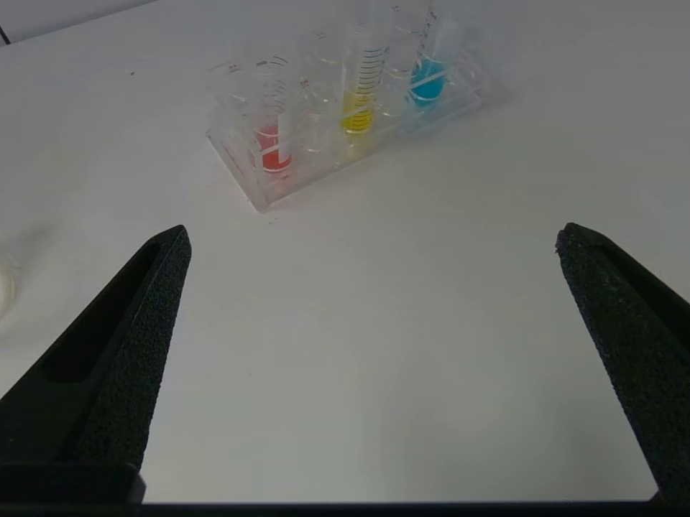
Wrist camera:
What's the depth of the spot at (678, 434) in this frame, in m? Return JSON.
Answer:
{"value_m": 0.078}
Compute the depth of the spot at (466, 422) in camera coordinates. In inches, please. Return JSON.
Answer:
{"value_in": 12.4}
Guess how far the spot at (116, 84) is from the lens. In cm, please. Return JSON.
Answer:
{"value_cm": 39.6}
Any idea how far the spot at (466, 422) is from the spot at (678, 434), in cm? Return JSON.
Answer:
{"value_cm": 25.3}
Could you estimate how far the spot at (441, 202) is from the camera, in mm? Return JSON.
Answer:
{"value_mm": 389}
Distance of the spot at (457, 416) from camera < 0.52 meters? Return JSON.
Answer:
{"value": true}
